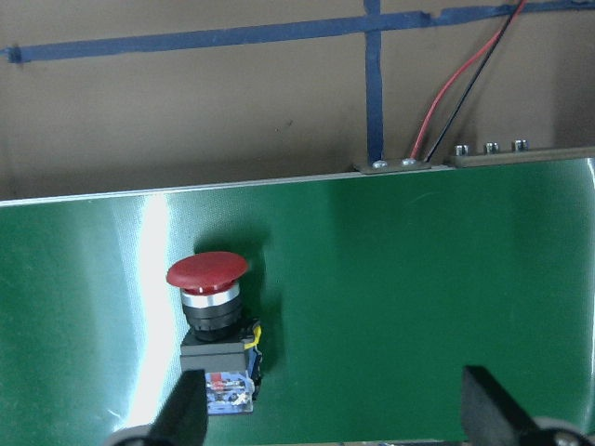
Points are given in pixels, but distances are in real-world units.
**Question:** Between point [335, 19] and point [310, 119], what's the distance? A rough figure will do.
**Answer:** ~6 centimeters

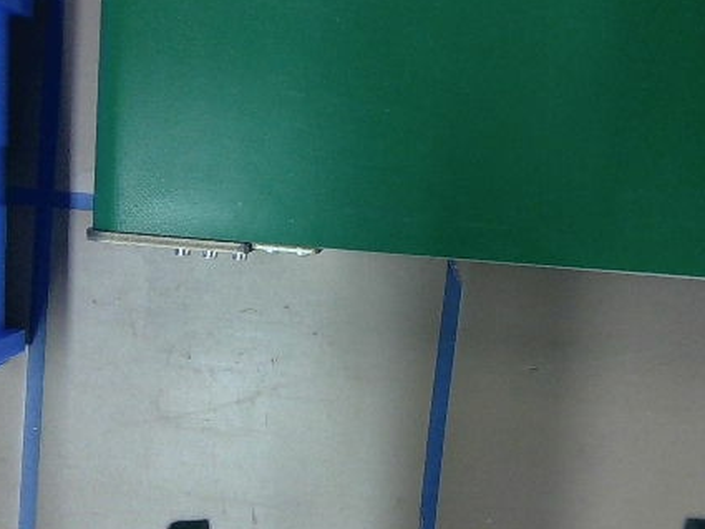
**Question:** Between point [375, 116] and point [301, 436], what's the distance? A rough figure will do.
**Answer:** ~20 centimeters

